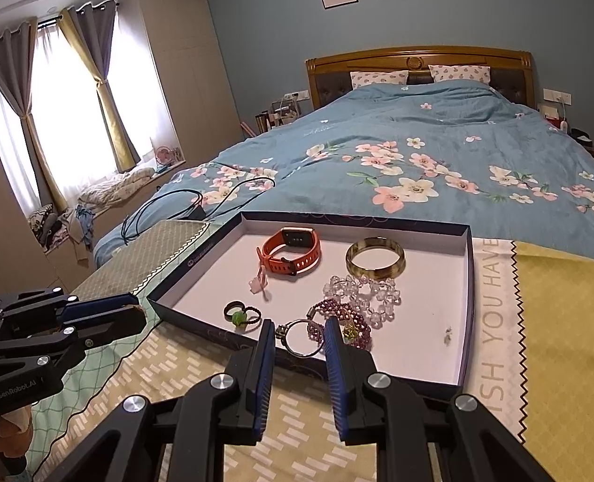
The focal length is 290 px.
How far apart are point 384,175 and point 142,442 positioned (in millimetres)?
631

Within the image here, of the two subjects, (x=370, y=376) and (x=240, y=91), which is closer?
(x=370, y=376)

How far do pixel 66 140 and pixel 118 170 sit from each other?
595 mm

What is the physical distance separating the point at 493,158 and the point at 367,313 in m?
0.809

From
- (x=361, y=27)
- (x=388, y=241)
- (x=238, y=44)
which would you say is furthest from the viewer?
(x=238, y=44)

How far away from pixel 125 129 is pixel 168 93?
496mm

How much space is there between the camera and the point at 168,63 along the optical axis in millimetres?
2023

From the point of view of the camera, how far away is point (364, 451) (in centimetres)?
14.0

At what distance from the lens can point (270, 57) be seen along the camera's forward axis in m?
2.303

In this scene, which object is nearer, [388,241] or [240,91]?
[388,241]

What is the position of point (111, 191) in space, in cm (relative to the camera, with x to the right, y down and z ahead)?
(-142.2, -39.9, 186.2)

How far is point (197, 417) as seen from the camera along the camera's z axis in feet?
0.199

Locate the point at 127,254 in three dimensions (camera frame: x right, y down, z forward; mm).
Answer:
(-300, 21, 450)

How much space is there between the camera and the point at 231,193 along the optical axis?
0.878 meters

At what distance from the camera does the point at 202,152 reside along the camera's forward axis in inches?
99.93

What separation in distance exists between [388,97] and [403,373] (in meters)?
1.830

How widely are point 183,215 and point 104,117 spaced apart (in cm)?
209.5

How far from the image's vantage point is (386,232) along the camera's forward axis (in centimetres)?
31.1

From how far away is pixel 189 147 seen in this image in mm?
2409

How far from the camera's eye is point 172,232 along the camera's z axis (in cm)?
47.9

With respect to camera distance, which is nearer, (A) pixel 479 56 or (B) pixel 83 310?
(B) pixel 83 310

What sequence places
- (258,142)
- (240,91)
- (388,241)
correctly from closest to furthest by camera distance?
1. (388,241)
2. (258,142)
3. (240,91)

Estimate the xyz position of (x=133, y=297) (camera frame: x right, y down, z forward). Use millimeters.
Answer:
(-110, 37, 169)
